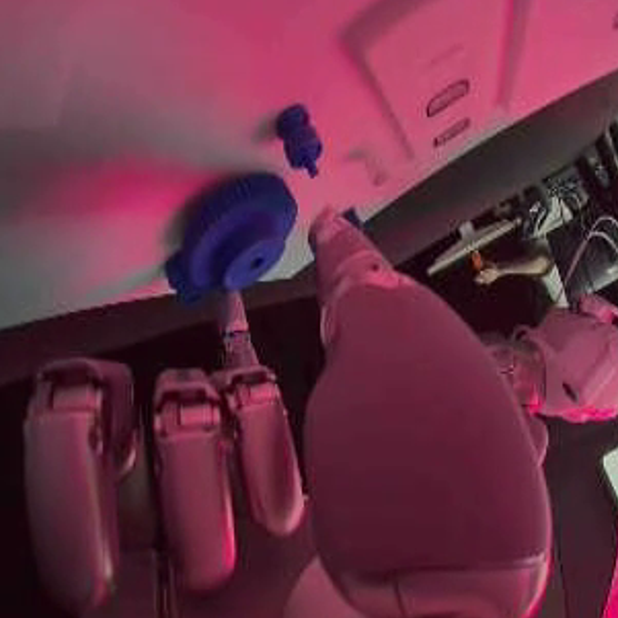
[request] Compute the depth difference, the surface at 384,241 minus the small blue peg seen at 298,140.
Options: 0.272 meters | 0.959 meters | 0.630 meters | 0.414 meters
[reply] 0.272 meters
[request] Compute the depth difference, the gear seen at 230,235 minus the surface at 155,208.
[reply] 0.020 meters
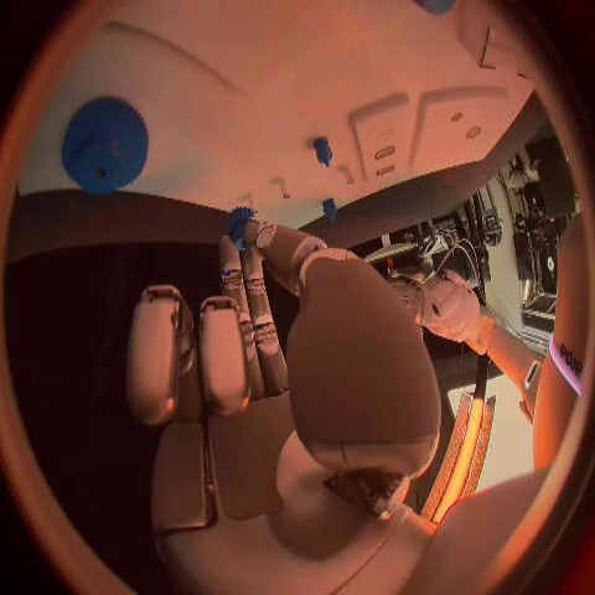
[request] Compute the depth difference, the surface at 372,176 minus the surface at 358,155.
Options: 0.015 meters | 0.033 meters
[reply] 0.033 meters
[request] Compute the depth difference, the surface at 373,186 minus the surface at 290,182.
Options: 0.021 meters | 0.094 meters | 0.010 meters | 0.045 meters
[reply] 0.045 meters
